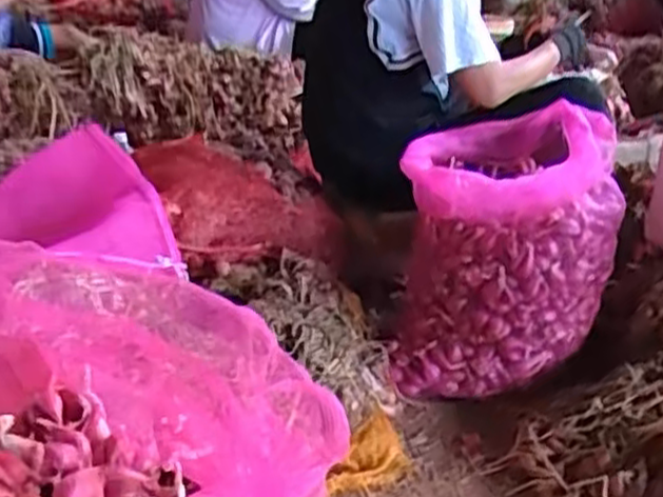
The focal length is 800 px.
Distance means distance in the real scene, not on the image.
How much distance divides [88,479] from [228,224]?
96.0cm

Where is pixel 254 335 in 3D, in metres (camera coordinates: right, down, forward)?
(-0.046, 0.052, 0.477)

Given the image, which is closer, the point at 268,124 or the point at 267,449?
the point at 267,449

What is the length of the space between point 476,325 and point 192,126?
969mm

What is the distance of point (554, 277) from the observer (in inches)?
47.16

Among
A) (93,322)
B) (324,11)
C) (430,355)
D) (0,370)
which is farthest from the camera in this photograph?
(324,11)

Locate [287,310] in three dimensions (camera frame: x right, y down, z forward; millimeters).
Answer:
(-72, 101, 1309)

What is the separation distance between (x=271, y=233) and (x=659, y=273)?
0.688 metres

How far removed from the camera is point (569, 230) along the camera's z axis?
1195 millimetres

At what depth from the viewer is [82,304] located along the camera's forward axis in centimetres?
115.4

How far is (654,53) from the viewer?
6.127 feet

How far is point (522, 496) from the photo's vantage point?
109.0 cm

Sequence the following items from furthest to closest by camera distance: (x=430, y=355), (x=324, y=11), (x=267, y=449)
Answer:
(x=324, y=11), (x=430, y=355), (x=267, y=449)

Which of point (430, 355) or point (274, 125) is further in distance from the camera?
point (274, 125)

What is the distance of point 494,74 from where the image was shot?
149.8cm

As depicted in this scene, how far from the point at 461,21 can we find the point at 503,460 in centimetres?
82.4

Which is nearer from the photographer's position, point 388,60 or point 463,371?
point 463,371

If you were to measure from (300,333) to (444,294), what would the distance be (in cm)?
23.2

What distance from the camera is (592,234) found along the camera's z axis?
47.46 inches

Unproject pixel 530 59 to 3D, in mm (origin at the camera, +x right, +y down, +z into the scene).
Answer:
(382, -363, 1531)

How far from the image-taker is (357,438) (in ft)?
3.813

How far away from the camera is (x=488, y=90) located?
1.505m

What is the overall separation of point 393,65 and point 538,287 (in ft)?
1.789
